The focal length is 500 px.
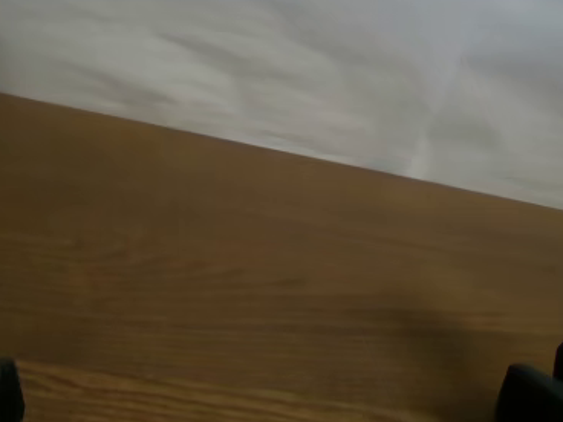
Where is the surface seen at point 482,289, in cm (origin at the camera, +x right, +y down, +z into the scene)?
(19.1, 7.5, 48.2)

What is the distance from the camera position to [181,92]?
601 millimetres

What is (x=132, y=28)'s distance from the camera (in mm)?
557

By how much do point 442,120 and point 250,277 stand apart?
372 millimetres

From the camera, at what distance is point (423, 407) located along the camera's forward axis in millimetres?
335

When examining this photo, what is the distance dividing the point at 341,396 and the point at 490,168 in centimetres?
46.9

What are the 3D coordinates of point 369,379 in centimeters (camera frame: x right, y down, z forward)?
(6.0, 11.5, 34.2)

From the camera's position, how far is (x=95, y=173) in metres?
0.48

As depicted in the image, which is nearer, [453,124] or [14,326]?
[14,326]

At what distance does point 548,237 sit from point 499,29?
25.8 cm

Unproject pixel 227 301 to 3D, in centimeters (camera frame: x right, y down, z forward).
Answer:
(-4.1, 6.8, 37.2)

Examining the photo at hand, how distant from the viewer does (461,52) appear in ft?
1.96

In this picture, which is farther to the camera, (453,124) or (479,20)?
(453,124)

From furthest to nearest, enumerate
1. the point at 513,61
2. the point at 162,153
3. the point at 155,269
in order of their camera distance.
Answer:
the point at 513,61, the point at 162,153, the point at 155,269

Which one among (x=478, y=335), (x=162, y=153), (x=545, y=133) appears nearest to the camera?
(x=478, y=335)

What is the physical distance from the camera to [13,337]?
291 millimetres

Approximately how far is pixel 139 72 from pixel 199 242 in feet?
0.88

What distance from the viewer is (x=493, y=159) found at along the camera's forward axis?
0.68m

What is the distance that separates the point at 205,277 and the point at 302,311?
80 mm

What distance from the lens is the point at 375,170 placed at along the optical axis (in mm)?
673

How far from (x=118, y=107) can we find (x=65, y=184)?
0.615 feet

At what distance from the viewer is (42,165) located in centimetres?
46.6

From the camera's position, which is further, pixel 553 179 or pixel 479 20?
pixel 553 179
